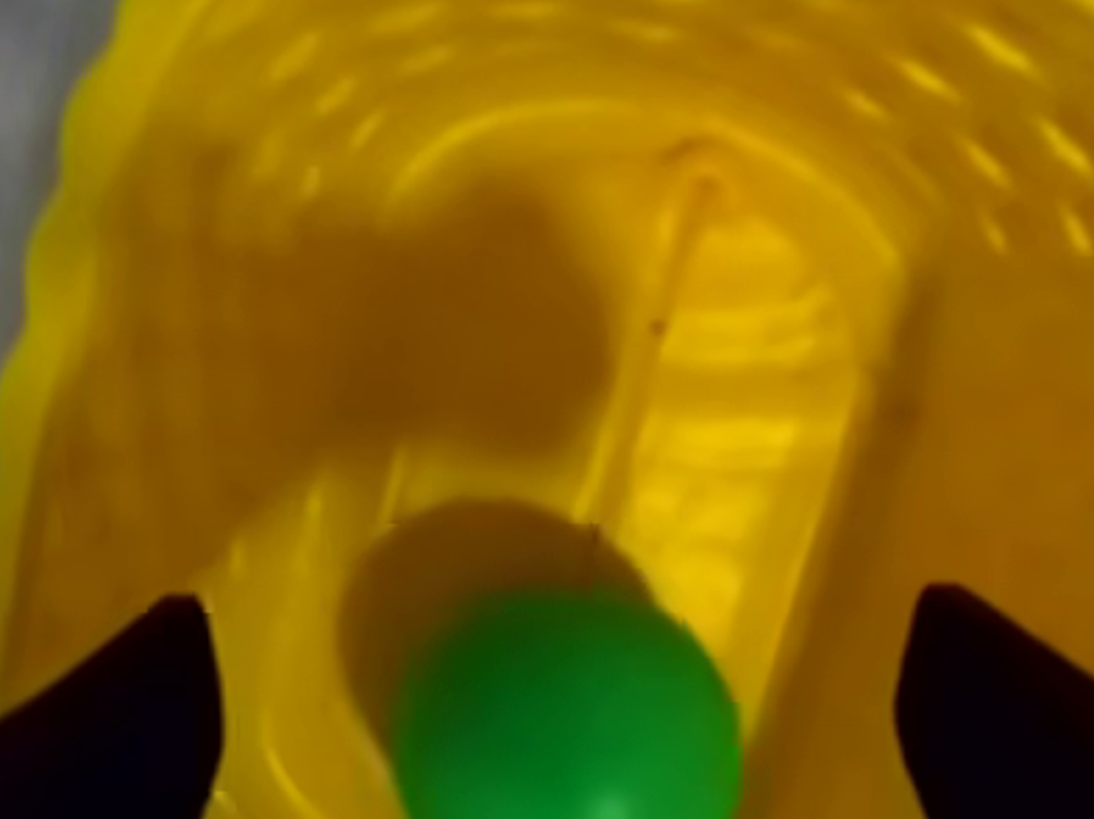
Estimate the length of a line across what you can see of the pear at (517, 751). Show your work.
True size ~ 6.4 cm
Opposite edges: (394, 761), (735, 735)
Size in the image = sqrt((735 - 394)**2 + (761 - 735)**2) = 342 px
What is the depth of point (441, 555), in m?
0.226
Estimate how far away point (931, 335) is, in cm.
22.3
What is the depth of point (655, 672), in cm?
18.8
